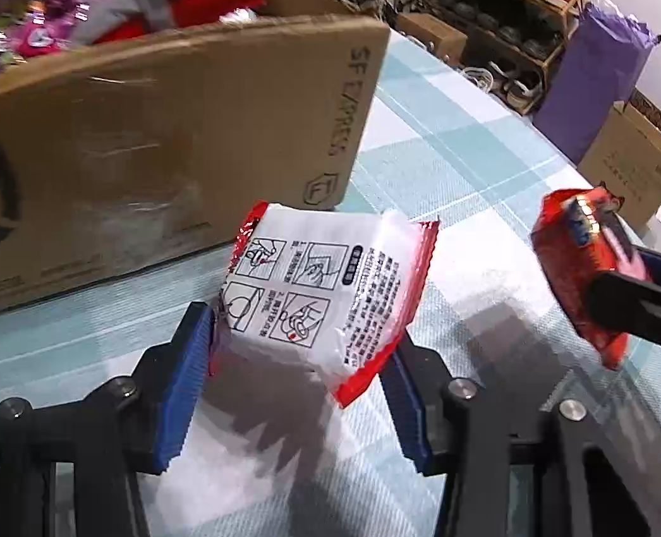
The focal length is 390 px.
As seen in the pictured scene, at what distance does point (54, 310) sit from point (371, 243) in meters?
0.17

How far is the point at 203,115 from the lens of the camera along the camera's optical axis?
0.396ft

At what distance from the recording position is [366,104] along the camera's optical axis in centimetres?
16.0

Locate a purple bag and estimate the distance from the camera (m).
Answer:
(594, 74), 1.217 m

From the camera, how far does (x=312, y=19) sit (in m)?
0.12

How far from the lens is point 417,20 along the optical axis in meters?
1.60

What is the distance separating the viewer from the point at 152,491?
134 mm

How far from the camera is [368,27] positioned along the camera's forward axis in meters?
0.13

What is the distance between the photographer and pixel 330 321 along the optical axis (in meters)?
0.10

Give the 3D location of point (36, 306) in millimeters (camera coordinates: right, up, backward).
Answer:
(-153, -26, -163)

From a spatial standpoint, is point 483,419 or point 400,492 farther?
point 400,492

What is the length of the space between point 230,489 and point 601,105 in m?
1.80

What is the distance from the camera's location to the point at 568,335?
0.23 metres

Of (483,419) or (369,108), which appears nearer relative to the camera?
(483,419)

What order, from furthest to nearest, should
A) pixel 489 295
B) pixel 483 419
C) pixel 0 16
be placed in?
pixel 489 295 > pixel 0 16 > pixel 483 419

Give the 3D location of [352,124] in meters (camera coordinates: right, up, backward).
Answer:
(0.011, 0.064, -0.165)

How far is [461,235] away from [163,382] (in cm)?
22.6

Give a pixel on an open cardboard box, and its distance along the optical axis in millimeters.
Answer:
(126, 171), 121 millimeters

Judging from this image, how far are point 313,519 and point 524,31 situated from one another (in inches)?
83.43
